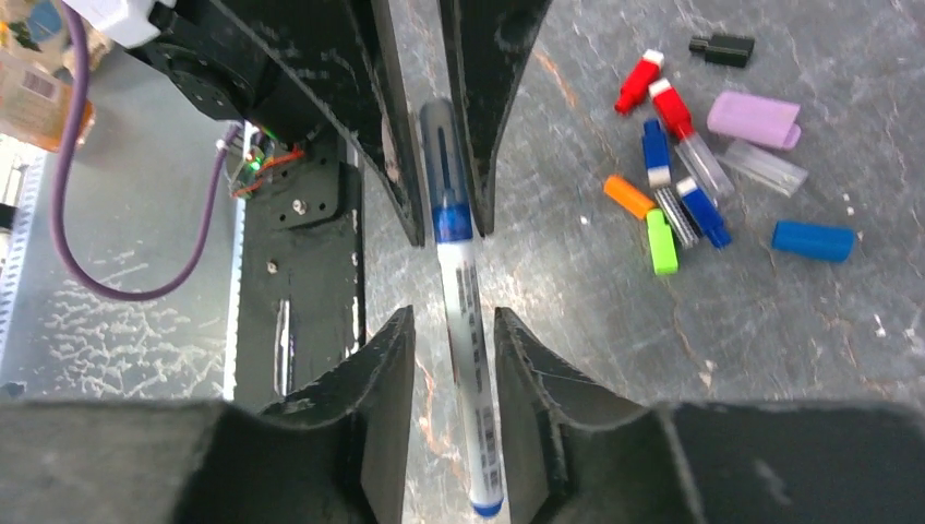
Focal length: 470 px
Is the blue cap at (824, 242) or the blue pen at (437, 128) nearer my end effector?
Closest is the blue pen.

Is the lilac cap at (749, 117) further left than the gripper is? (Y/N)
N

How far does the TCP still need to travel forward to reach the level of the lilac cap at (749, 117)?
It's 13.5 centimeters.

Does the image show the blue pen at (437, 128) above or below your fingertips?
The blue pen at (437, 128) appears above the fingertips in the image.

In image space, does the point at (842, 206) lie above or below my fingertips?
In the photo, the point at (842, 206) is above the fingertips.

